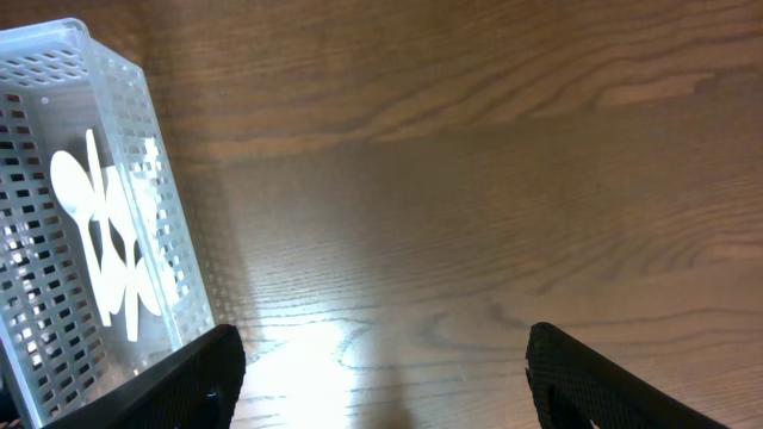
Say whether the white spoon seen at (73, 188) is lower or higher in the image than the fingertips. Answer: higher
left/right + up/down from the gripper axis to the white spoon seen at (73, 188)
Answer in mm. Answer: left: 272 / down: 51
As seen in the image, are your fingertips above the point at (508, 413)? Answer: yes
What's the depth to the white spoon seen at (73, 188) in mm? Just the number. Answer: 340
